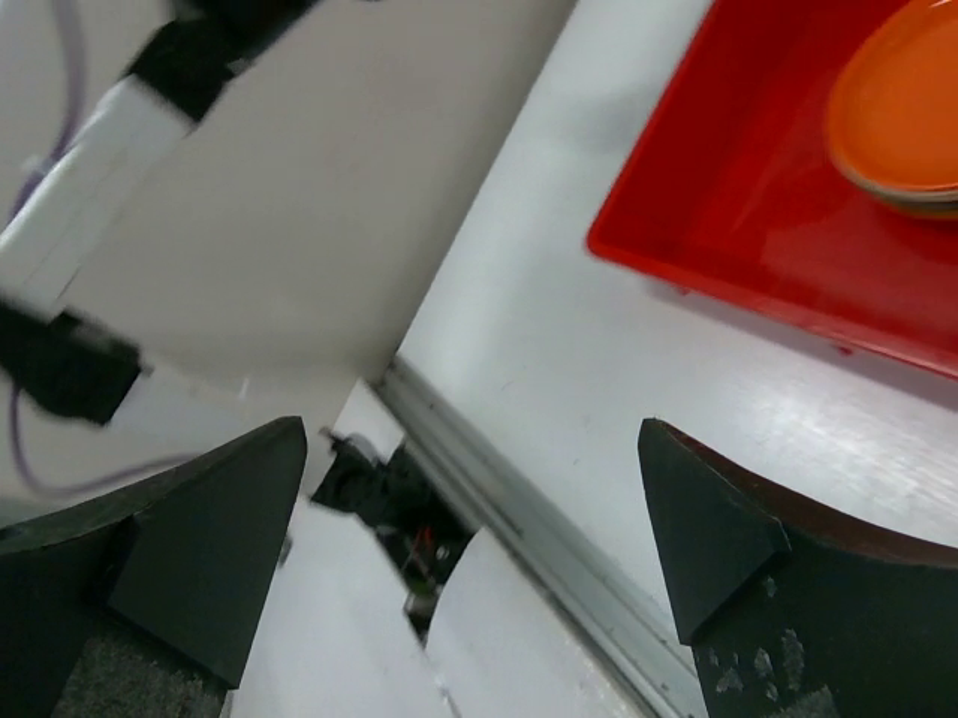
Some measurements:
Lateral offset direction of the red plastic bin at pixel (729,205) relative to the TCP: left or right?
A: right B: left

A

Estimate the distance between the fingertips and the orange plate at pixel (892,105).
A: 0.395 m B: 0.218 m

A

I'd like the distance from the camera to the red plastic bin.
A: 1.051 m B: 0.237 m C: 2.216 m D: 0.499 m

D

